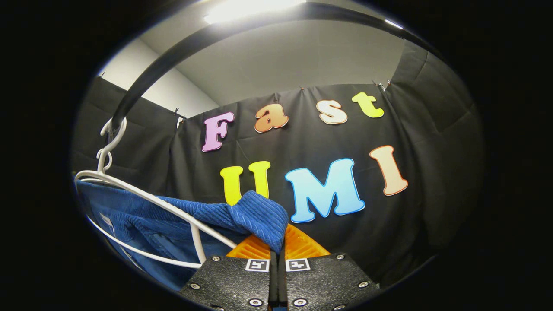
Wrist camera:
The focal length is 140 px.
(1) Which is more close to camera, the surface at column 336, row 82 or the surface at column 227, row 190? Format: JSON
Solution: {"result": "surface at column 227, row 190"}
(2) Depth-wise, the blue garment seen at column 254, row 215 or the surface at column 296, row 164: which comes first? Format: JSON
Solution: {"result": "blue garment seen at column 254, row 215"}
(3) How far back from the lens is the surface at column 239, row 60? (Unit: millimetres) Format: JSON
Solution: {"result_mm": 1581}
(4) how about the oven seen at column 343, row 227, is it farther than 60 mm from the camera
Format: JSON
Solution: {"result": null}
